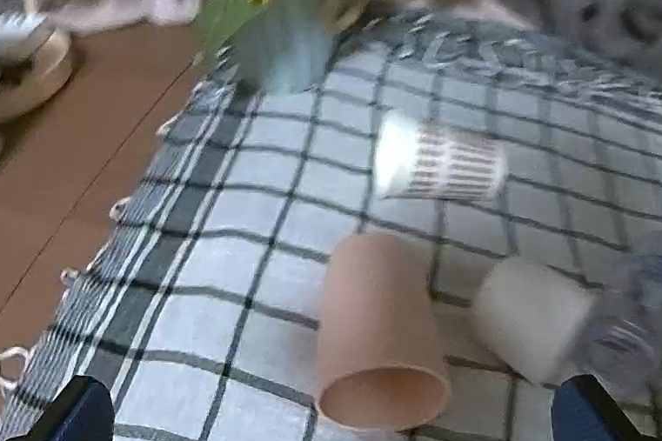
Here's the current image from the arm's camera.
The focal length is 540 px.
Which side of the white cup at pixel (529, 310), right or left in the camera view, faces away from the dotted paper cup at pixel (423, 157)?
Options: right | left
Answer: right
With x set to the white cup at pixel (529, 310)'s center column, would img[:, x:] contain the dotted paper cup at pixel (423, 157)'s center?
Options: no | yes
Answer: no
